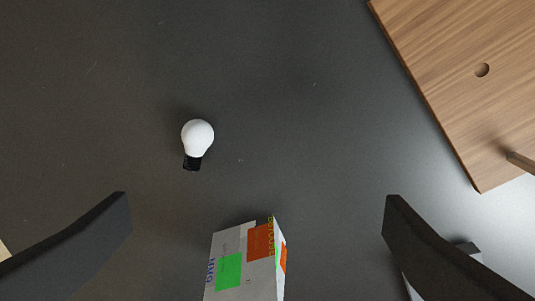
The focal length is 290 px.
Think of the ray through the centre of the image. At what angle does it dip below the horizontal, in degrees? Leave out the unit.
69
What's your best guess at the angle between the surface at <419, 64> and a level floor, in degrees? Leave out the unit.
0
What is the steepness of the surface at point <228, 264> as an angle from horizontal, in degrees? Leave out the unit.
71
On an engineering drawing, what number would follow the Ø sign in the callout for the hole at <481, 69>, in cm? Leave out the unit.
0.9
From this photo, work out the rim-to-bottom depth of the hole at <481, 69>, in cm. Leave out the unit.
0.3
